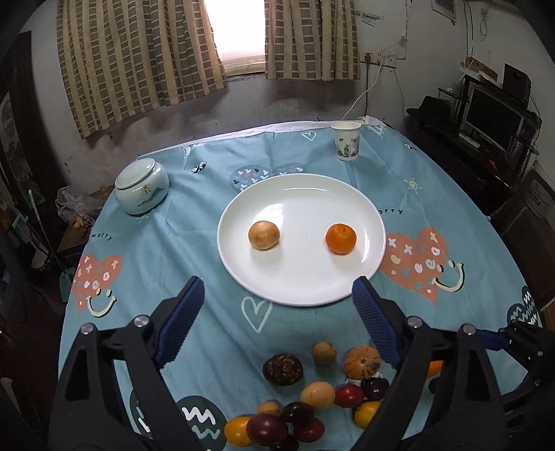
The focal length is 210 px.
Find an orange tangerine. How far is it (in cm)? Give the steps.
Location: (341, 238)
Edges: (333, 253), (347, 225)
Size in the image = √((347 − 333)² + (253 − 225)²) = 31 px
Real size ≈ 4.5 cm
Depth = focal length × real size ÷ size in the image = 210 × 4.5 ÷ 31 = 30.5 cm
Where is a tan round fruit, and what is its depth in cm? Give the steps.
Location: (264, 235)
Edges: (249, 241), (278, 229)
Size in the image = √((278 − 249)² + (241 − 229)²) = 31 px
Real size ≈ 4.5 cm
Depth = focal length × real size ÷ size in the image = 210 × 4.5 ÷ 31 = 30.5 cm
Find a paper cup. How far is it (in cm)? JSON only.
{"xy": [346, 141], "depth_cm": 44.6}
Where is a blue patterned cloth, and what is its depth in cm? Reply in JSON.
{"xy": [156, 243], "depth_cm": 34.2}
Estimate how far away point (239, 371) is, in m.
0.203
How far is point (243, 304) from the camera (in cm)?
26.5
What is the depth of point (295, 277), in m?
0.283
